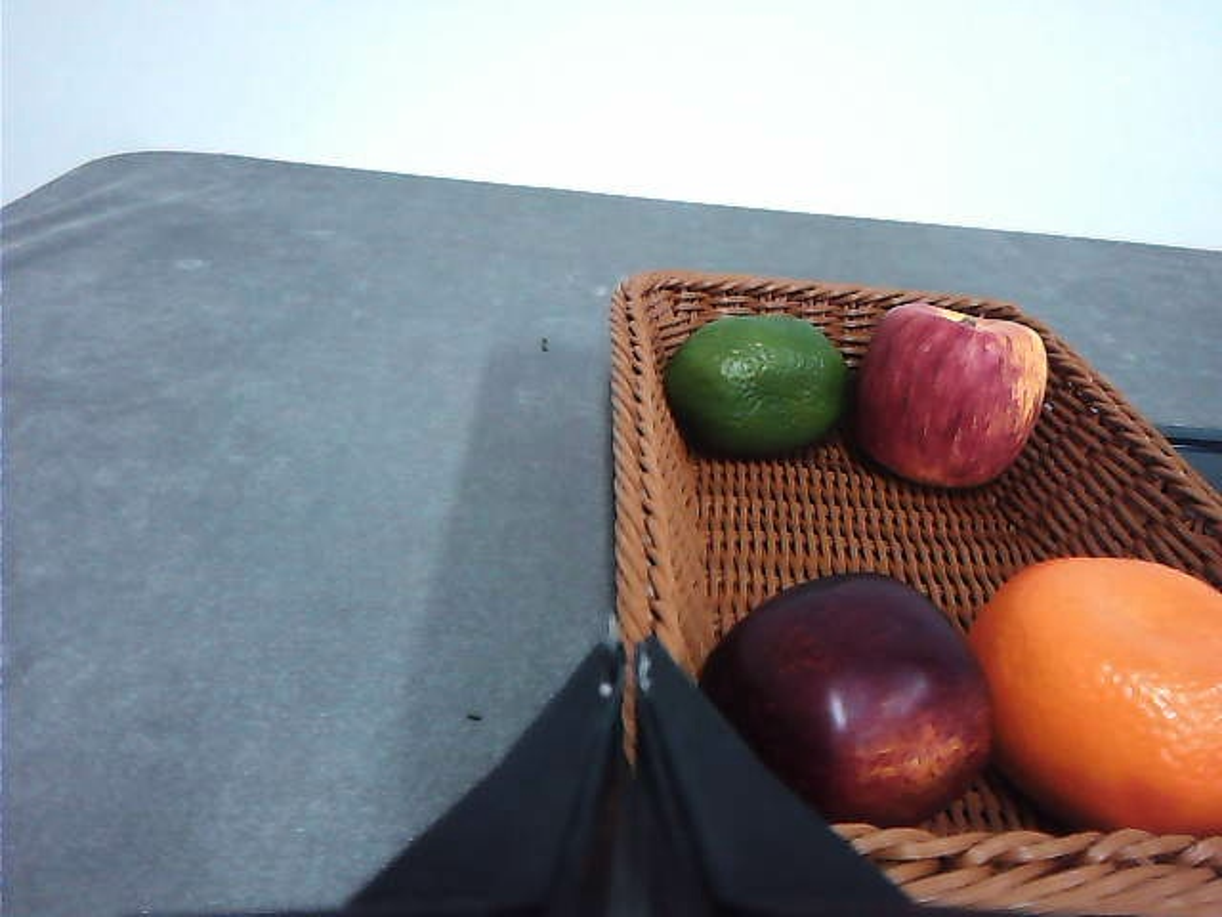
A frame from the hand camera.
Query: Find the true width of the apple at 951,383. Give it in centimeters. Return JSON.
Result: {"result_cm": 6.8}
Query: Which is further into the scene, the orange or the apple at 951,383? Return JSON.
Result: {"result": "apple"}
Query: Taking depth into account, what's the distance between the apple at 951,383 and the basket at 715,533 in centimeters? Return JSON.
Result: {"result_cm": 10.5}
